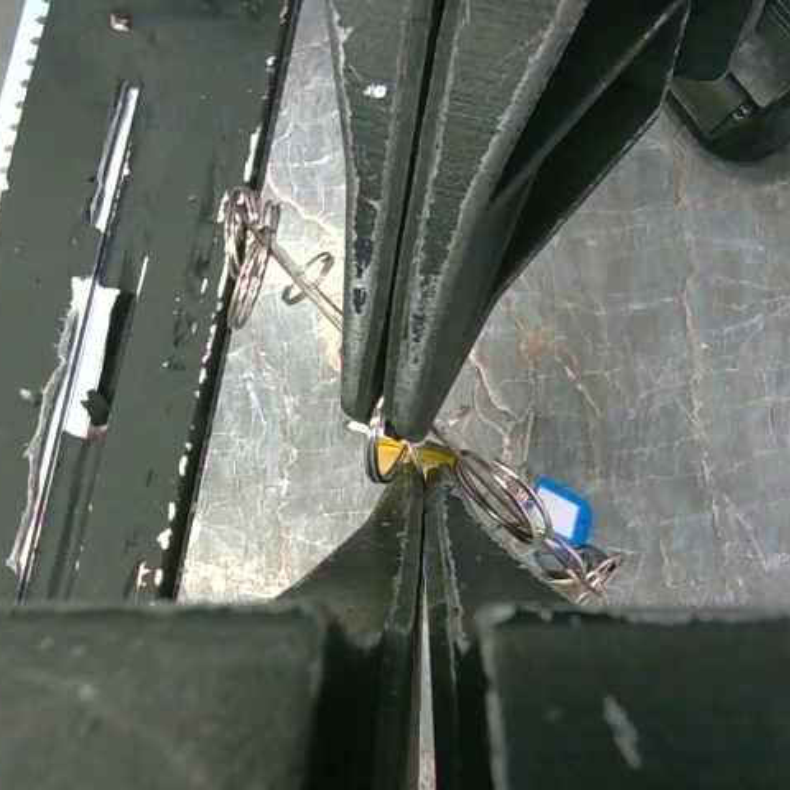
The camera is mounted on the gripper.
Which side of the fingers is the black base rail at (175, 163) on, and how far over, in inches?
left by 4.7 inches
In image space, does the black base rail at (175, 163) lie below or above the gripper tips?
above
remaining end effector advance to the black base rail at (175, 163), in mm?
~213 millimetres
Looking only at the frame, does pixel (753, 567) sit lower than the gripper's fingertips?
yes
